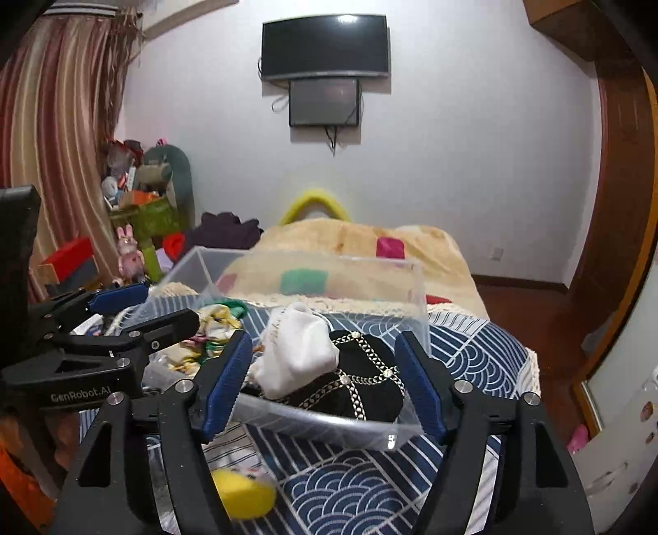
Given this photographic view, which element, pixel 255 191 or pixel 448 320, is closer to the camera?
pixel 448 320

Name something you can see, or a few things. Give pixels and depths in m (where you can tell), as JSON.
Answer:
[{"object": "white drawstring pouch", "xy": [298, 350], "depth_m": 0.145}, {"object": "yellow floral cloth", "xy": [214, 321], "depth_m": 0.202}, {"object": "clear plastic bin", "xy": [329, 424]}]

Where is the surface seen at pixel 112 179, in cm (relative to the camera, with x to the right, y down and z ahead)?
(-156.2, -70.4, 131.8)

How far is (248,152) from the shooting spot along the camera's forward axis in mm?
1441

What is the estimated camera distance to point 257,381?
167 millimetres

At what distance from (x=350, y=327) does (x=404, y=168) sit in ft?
4.45

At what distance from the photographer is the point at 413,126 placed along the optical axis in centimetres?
121.1

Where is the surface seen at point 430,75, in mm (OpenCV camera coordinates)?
(621, -1127, 1026)

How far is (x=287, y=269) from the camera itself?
26.9 cm

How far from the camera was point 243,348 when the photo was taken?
0.10 m

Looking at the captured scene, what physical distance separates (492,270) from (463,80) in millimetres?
1314

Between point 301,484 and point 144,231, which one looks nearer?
point 301,484

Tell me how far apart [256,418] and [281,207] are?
1.55 m

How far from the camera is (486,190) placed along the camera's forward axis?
1297 mm

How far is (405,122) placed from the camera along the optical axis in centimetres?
121.0

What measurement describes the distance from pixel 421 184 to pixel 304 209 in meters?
0.74

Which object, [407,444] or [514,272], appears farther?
[514,272]

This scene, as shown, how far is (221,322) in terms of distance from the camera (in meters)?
0.20
